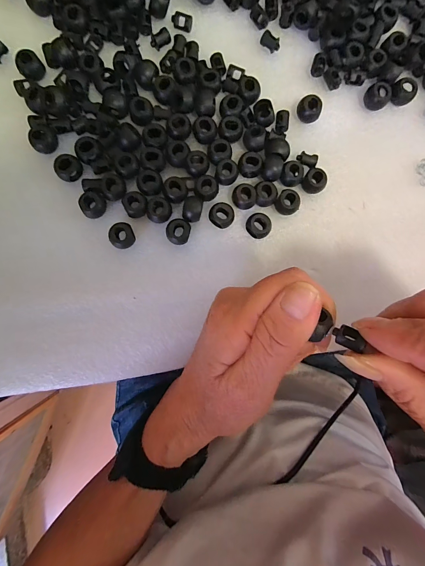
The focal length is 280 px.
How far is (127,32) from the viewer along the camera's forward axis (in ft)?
0.668

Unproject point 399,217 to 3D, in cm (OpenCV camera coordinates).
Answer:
(13.9, -4.9, 21.2)

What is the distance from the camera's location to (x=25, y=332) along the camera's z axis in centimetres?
19.7

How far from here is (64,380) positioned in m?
0.199

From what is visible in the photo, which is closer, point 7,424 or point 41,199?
point 41,199

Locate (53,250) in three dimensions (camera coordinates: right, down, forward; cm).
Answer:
(-11.1, -2.3, 19.9)

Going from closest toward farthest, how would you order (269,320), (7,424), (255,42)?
(269,320)
(255,42)
(7,424)

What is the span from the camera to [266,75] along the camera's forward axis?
0.214 m

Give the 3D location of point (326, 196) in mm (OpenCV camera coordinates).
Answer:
(85, -64, 213)

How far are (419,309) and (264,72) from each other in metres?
0.202

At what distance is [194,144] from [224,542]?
28.7 centimetres

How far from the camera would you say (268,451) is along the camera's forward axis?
264 millimetres

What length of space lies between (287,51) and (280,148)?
0.082 metres

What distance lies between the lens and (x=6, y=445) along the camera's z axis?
60.1 centimetres

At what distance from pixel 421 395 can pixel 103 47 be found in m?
0.288

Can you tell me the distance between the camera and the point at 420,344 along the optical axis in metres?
0.103

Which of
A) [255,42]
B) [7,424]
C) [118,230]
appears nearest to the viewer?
[118,230]

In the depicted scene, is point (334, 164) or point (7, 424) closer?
point (334, 164)

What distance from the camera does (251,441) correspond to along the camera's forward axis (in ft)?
0.905

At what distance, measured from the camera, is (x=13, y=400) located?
562 millimetres

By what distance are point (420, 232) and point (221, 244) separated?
0.151 meters

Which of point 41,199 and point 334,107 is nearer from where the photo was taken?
point 41,199

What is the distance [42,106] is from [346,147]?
219 mm
